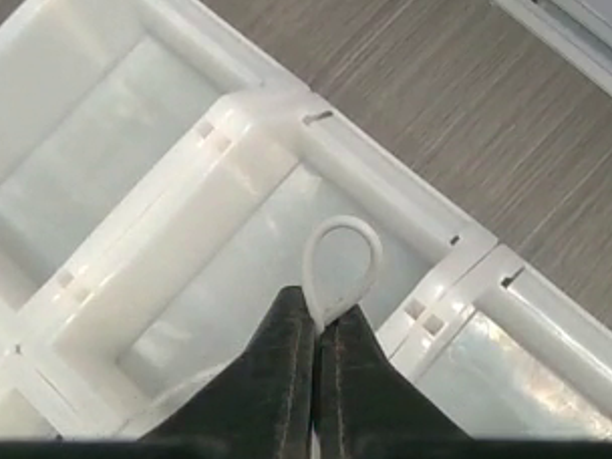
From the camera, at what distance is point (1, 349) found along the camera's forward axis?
338mm

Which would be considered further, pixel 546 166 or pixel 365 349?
pixel 546 166

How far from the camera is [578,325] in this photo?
0.35 metres

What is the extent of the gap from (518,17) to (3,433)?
33.8 centimetres

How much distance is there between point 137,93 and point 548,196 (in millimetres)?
231

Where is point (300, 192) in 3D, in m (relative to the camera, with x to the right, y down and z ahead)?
(-0.002, -0.020, 0.418)

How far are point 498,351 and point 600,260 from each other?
0.07 metres

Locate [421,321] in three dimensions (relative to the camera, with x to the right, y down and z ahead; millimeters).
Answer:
(47, 37, 318)

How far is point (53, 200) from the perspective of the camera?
0.44 meters

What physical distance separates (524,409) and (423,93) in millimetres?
173

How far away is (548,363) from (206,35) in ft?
0.77

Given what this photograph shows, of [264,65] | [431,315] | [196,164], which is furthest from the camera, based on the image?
[264,65]

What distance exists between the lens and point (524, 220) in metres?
0.40

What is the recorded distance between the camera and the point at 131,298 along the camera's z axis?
37.0cm

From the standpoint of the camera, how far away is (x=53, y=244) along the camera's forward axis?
16.91 inches

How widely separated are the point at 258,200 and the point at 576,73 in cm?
18.4

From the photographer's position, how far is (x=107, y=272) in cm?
34.1

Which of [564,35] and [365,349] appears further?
[564,35]

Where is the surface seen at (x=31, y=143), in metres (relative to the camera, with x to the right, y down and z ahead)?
(-0.152, -0.047, 0.440)

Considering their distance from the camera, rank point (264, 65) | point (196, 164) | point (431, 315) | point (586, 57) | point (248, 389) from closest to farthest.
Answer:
1. point (248, 389)
2. point (431, 315)
3. point (196, 164)
4. point (264, 65)
5. point (586, 57)

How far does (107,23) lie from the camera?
424 mm

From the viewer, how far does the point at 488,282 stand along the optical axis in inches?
13.30

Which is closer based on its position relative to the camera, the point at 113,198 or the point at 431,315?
the point at 431,315
